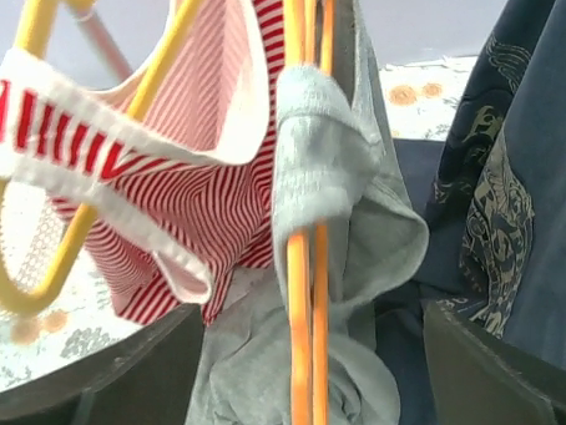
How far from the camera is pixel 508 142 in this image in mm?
307

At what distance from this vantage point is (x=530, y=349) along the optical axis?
0.24 m

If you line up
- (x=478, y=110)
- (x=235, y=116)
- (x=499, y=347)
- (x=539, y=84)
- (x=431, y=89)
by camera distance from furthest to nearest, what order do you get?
1. (x=431, y=89)
2. (x=478, y=110)
3. (x=235, y=116)
4. (x=539, y=84)
5. (x=499, y=347)

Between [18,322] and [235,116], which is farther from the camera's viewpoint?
[18,322]

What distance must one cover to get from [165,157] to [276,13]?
0.435ft

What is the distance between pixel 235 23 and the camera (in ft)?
1.10

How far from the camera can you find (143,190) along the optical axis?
11.32 inches

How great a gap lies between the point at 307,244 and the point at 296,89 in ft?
0.14

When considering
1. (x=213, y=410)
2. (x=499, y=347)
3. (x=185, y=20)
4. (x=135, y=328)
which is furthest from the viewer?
(x=135, y=328)

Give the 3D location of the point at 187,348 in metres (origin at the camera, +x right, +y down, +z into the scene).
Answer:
(-0.026, 0.037, 0.134)

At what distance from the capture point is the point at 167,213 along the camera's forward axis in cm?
32.6

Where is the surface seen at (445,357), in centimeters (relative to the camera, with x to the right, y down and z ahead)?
(4.3, 3.8, 12.3)

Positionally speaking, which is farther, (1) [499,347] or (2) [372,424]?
(2) [372,424]

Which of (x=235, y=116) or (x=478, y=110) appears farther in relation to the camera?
(x=478, y=110)

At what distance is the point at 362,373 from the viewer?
307 mm

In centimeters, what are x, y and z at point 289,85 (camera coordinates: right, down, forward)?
(0.2, -3.5, 13.8)

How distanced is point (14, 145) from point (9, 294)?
6.6 cm

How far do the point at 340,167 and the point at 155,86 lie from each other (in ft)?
0.60

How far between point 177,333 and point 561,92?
0.22 metres

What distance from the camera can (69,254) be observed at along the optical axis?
25.5 centimetres

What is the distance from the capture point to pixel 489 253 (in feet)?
1.33

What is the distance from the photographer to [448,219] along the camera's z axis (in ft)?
1.67

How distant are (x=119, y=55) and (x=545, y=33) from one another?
40.6 cm
